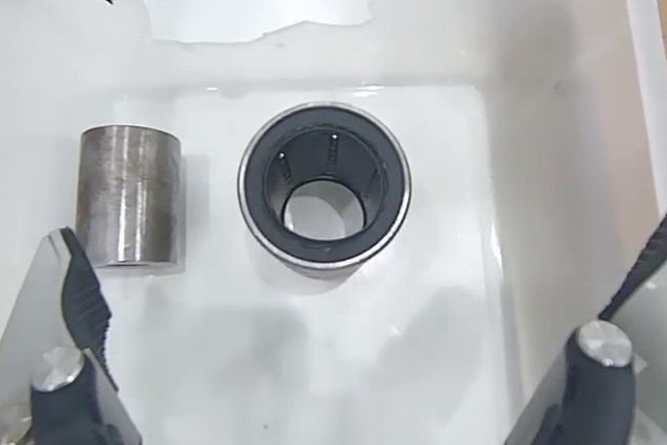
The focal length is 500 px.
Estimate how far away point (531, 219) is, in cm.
19.8
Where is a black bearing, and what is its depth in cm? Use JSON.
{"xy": [323, 203], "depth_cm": 21.5}
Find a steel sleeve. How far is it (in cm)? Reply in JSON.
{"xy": [130, 198], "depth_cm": 17.8}
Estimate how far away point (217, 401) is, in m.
0.20
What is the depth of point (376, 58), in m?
0.21
